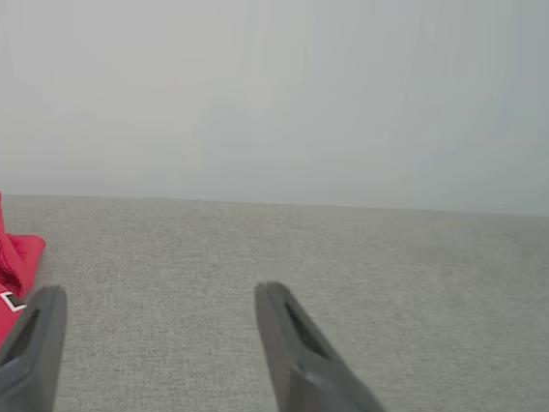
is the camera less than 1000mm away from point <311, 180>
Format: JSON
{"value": true}
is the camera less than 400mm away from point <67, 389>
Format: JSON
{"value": true}
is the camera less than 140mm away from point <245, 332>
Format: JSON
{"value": false}
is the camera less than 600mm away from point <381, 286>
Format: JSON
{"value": true}
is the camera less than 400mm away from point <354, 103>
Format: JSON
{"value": false}
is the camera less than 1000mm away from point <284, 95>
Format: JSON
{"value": true}
